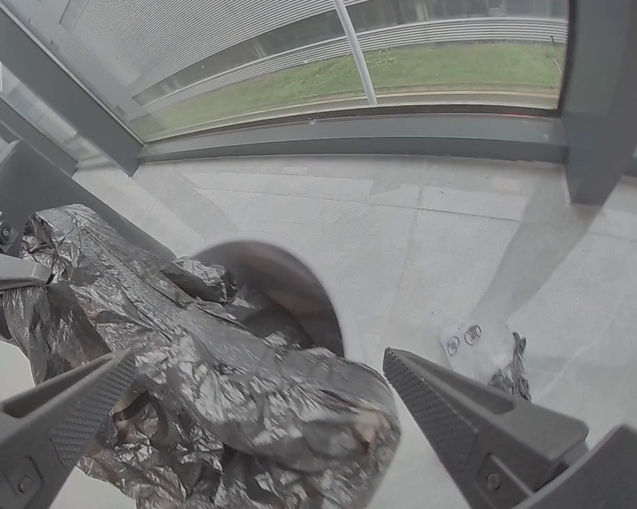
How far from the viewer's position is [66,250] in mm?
111

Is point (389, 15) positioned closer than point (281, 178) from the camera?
Yes

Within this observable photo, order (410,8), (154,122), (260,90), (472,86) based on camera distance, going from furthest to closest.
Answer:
(154,122) → (260,90) → (472,86) → (410,8)

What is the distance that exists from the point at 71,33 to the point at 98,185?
0.944 metres

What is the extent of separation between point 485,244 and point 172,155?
3.203 feet

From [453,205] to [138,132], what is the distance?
46.91 inches

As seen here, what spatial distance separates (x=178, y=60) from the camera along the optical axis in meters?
0.514

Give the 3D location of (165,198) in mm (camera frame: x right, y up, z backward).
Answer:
(-500, 182, -764)

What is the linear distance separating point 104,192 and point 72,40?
0.788m

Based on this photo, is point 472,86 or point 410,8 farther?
point 472,86

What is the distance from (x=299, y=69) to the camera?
483 millimetres

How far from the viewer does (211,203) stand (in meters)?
0.661

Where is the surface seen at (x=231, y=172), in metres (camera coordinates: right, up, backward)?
(-0.237, 0.228, -0.688)

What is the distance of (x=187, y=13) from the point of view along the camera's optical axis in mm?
384

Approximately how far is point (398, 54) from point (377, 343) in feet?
1.573

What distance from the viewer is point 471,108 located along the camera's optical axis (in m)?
0.442

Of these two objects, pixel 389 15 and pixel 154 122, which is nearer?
pixel 389 15

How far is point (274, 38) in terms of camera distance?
423mm

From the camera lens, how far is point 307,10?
0.358 meters

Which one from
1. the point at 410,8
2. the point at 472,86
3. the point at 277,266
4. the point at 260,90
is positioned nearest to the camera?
the point at 277,266

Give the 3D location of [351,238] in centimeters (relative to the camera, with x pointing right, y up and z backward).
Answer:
(5.9, 2.8, -47.5)

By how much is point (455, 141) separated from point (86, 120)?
125.7cm

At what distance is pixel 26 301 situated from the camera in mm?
98
